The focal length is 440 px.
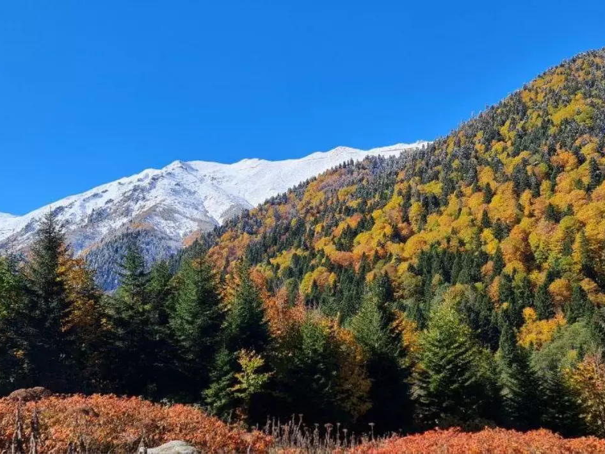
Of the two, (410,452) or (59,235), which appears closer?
(410,452)

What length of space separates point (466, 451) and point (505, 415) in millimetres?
29441

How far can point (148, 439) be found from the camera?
11028 mm

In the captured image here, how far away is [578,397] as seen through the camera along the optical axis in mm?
34266

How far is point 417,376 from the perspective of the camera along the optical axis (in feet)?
117

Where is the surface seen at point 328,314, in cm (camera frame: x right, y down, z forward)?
(459, 1556, 7903)

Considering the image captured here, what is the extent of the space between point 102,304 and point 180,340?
6628 mm

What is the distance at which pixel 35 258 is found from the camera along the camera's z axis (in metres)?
29.1

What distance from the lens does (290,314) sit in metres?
51.2

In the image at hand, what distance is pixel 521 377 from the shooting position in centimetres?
3455

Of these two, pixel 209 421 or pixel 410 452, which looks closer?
pixel 410 452

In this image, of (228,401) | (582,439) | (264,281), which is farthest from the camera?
(264,281)

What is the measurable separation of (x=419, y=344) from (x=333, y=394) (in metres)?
13.6

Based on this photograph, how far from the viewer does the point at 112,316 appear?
104 feet

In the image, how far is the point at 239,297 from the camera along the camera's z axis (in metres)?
34.1

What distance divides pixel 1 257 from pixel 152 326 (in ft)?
49.7

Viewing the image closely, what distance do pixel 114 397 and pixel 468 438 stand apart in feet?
38.8

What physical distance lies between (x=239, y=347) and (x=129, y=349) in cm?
789

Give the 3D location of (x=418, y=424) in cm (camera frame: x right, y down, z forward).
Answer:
(846, 1454, 3283)

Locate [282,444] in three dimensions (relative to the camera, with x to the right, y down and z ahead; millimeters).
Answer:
(-591, 6363, 12911)

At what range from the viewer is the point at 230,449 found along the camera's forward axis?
1099cm

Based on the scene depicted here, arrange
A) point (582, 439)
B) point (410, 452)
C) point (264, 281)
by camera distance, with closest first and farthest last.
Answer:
point (410, 452), point (582, 439), point (264, 281)

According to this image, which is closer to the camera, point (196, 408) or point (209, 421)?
point (209, 421)
